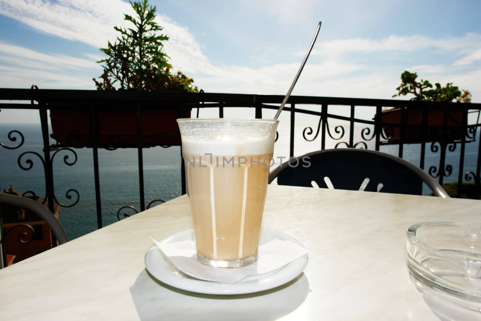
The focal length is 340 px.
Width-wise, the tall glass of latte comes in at 7.6 cm.
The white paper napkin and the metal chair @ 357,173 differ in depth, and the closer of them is the white paper napkin.
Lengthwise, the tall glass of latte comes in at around 14.2 cm.
